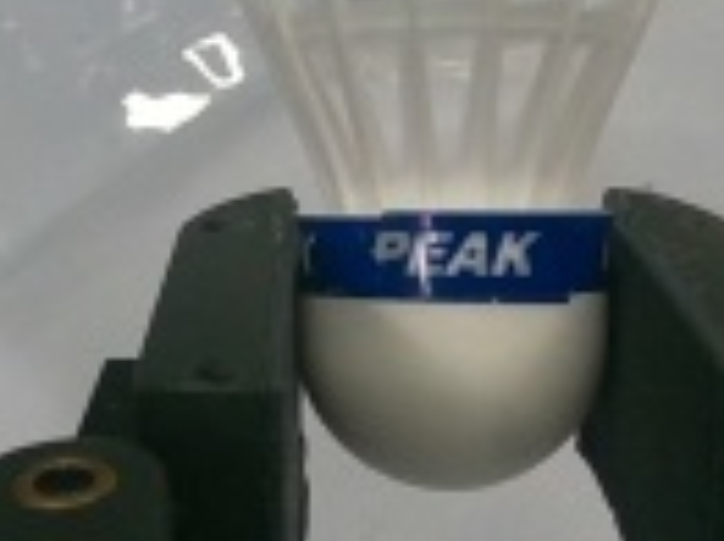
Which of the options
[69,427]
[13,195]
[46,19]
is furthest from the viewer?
[46,19]

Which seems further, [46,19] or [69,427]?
[46,19]

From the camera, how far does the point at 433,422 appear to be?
0.102 m

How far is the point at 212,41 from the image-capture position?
0.280 meters

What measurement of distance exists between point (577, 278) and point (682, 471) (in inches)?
0.85

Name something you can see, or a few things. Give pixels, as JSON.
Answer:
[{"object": "shuttlecock", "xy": [450, 74]}]

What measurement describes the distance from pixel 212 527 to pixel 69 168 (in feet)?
0.661

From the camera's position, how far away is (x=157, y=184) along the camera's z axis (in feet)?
0.866

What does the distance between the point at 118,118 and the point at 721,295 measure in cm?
20.5

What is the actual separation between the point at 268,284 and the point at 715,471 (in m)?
0.035

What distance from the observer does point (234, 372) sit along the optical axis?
0.078 m

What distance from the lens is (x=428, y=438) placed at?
0.337 ft

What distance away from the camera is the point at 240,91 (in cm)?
27.4

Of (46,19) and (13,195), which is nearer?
(13,195)

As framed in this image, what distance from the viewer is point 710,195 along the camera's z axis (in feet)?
0.827

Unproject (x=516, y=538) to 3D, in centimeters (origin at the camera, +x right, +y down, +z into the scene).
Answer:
(2.9, 5.0, 22.4)

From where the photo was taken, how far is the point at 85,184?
26.5cm

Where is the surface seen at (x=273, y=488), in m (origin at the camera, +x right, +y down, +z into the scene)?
(-0.006, 0.014, 0.078)
